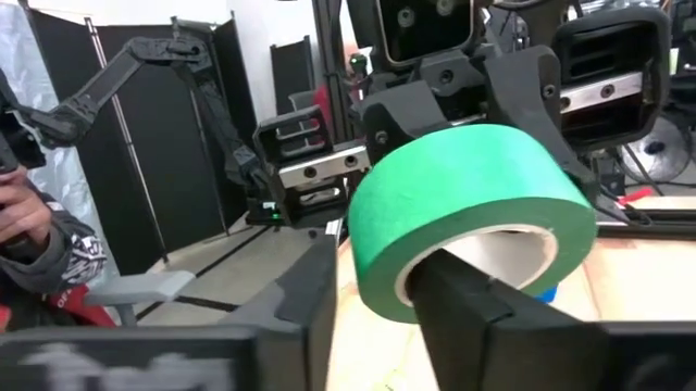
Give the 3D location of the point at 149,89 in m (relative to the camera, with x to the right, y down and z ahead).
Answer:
(-1.379, -0.728, 2.465)

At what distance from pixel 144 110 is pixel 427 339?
2.842 meters

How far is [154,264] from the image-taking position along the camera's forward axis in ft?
8.638

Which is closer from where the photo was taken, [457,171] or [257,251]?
[457,171]

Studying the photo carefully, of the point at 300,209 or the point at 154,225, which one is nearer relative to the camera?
the point at 300,209

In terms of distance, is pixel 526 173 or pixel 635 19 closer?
pixel 526 173

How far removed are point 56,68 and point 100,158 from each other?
21.64 inches

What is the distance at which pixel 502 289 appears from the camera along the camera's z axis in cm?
7.2

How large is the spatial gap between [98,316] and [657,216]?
3.808 ft

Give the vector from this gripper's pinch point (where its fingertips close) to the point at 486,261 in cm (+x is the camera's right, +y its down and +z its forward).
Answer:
(3.5, 0.3, 0.4)

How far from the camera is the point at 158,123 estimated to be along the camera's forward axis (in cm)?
254.3

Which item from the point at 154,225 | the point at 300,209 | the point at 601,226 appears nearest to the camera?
the point at 300,209

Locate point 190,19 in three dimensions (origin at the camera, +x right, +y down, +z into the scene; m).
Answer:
(-1.235, -1.388, 2.794)

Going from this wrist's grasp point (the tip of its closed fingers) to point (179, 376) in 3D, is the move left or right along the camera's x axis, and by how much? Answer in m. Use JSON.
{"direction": "left", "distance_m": 0.027}

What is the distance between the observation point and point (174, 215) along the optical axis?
8.984 ft

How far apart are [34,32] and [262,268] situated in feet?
6.030

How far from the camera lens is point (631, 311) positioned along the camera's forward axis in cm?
38.0

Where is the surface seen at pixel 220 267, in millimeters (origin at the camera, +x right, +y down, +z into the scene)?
(-891, 528, 2501)

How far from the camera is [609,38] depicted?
0.515ft

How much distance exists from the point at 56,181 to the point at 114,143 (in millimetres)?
504

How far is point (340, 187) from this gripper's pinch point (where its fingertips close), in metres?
0.075

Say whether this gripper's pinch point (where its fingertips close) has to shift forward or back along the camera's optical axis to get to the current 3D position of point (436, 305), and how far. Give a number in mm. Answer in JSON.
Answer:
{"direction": "back", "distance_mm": 27}

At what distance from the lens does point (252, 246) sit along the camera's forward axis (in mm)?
2777

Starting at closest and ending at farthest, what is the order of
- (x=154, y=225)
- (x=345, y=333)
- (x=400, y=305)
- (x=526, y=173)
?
(x=526, y=173) < (x=400, y=305) < (x=345, y=333) < (x=154, y=225)

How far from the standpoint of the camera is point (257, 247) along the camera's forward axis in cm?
274.4

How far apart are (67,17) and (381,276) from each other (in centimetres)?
278.6

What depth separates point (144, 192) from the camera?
2534 millimetres
